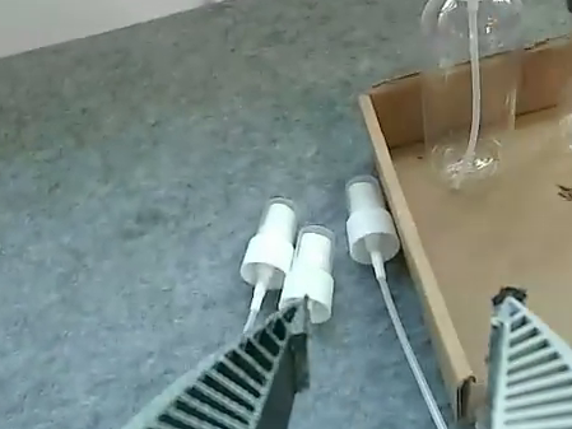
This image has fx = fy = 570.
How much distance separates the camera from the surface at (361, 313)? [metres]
0.252 m
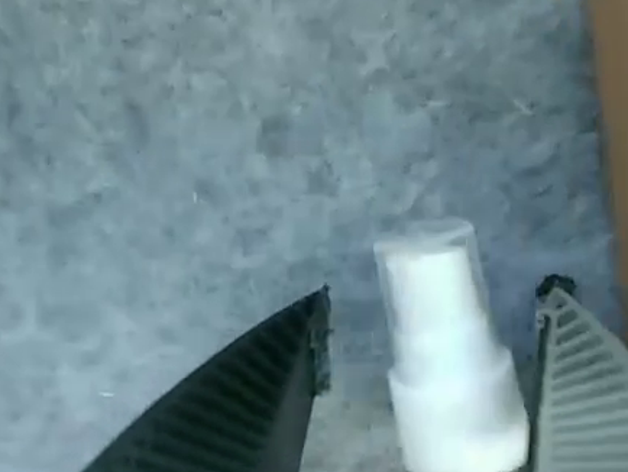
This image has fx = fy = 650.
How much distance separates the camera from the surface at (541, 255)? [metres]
0.115 m
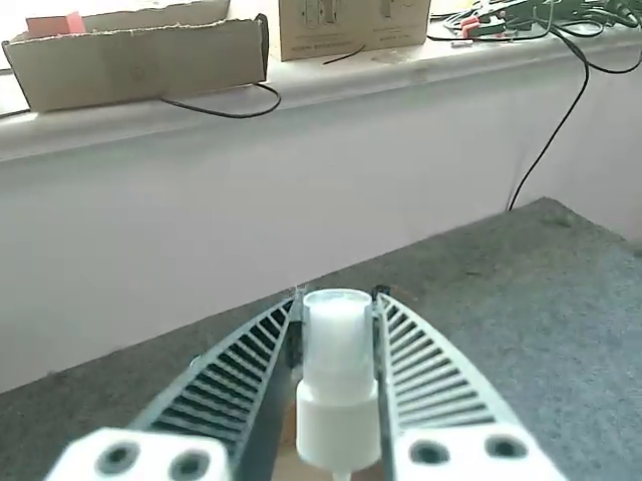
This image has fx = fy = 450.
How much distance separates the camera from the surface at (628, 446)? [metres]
0.385 m
